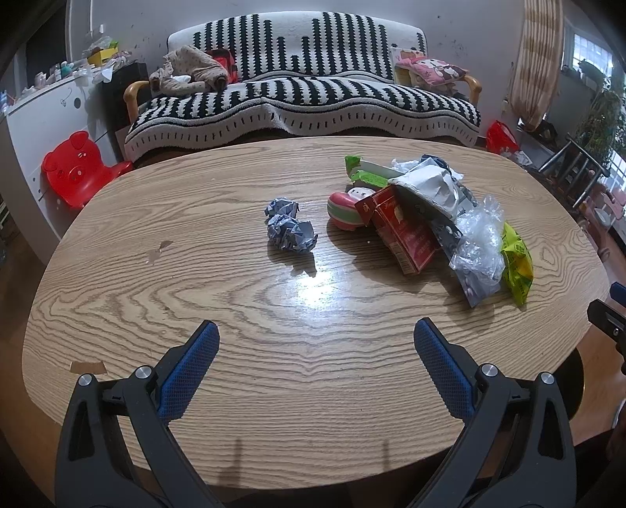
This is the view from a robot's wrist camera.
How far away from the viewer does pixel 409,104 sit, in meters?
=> about 0.786 m
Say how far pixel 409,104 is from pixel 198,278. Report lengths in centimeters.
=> about 98.8 cm
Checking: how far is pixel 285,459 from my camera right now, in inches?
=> about 4.8 in
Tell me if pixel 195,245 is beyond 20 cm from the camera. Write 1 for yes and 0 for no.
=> 1
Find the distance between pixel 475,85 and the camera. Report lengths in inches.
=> about 30.2 in
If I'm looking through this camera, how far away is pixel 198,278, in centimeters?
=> about 22.4 cm
